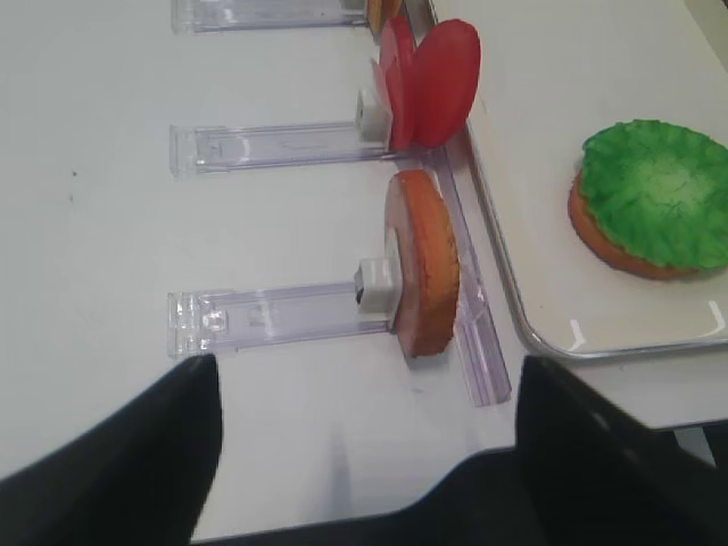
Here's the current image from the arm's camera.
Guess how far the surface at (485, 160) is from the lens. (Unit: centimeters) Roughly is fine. It's 40 cm away.
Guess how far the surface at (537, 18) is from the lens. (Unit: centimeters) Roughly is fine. It's 47 cm away.
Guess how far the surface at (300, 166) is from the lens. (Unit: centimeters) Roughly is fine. It's 38 cm away.
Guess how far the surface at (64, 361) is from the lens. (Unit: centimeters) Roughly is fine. It's 31 cm away.
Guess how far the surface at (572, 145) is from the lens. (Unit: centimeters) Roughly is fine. It's 41 cm away.
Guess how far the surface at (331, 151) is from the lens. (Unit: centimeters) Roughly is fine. It's 39 cm away.
